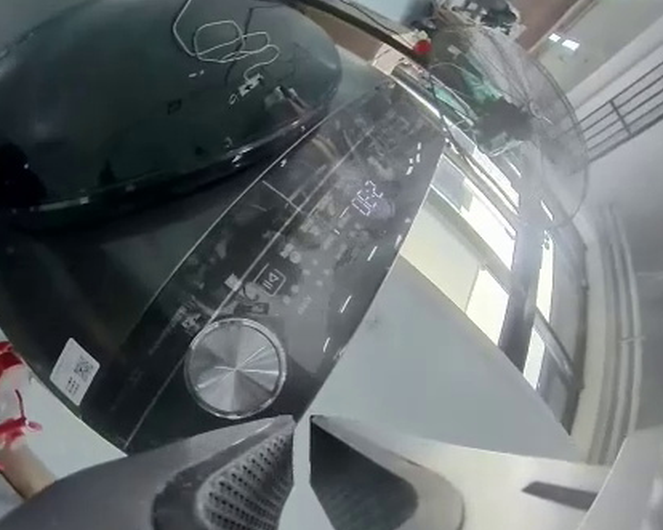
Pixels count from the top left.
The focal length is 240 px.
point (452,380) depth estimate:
1.092 m
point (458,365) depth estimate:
1.134 m
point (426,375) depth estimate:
1.046 m
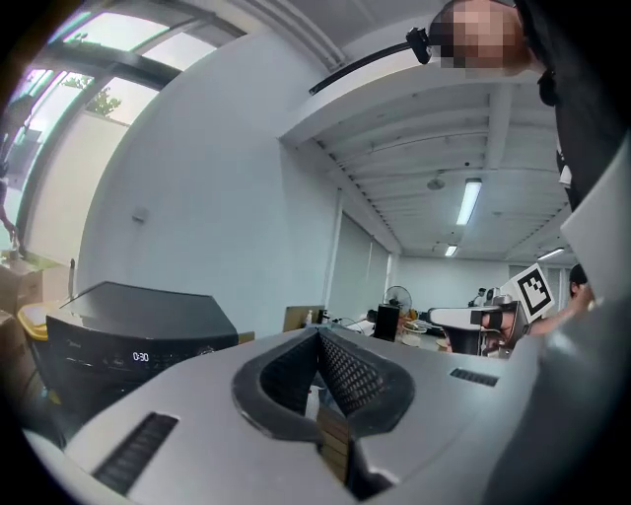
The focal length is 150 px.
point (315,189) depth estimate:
1.730 m
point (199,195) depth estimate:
0.839 m
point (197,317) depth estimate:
0.455 m
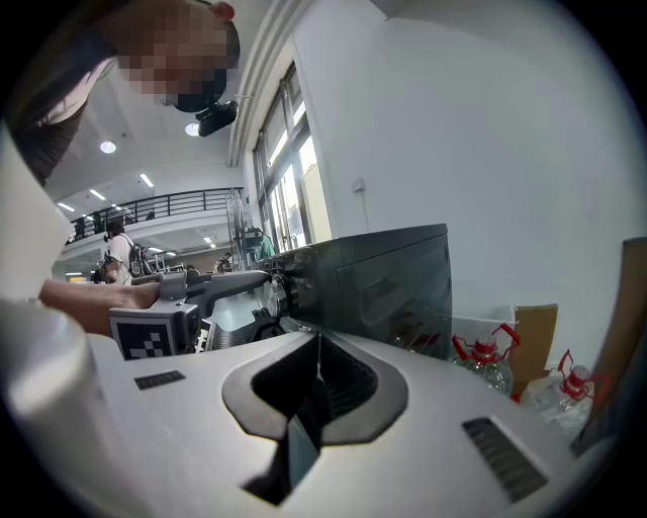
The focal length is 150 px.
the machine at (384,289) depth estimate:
0.170 m
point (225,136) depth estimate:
4.097 m
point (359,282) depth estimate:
0.151 m
